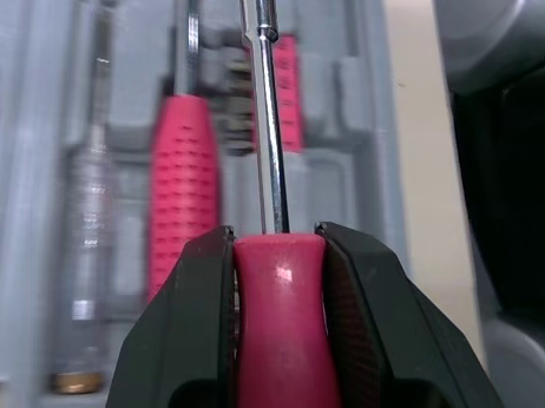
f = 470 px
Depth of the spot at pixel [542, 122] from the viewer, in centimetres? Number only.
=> 25.5
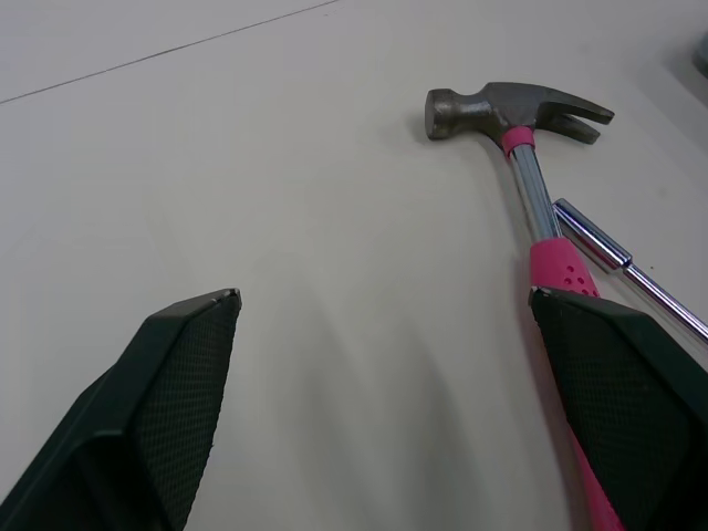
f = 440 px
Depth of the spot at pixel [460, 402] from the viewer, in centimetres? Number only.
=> 13.7
